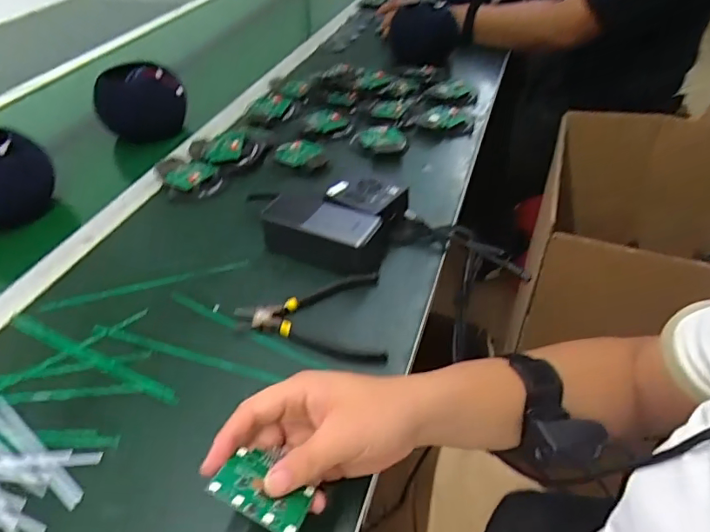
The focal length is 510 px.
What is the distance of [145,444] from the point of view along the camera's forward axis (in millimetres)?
413

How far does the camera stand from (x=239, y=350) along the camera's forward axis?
1.574 feet

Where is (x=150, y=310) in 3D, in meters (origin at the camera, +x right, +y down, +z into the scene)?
(-0.206, 0.045, 0.518)

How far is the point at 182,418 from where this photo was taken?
0.43 m

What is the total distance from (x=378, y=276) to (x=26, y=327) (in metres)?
0.35

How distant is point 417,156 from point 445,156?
4.5 centimetres

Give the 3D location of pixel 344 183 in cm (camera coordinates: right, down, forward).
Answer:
(-1.3, -9.6, 60.1)

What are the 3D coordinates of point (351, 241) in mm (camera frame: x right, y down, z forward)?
(-3, -26, 530)

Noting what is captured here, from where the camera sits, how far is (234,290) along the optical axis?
0.53m

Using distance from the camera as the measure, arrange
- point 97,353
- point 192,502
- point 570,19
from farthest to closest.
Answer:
point 570,19
point 97,353
point 192,502

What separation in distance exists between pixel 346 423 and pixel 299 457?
0.04 meters

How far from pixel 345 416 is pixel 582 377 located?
8.36 inches

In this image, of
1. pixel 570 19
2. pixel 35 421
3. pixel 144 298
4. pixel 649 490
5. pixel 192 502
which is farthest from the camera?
pixel 570 19

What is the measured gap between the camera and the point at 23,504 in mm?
377

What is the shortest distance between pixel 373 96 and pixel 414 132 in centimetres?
12.0

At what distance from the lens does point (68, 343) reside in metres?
0.49

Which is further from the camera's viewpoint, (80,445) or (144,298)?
(144,298)

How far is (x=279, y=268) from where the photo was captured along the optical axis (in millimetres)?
570

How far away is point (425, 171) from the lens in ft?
2.33

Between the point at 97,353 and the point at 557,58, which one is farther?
the point at 557,58

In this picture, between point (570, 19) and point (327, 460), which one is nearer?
point (327, 460)

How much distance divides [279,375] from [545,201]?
2.397ft

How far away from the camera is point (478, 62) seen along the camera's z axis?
3.250ft
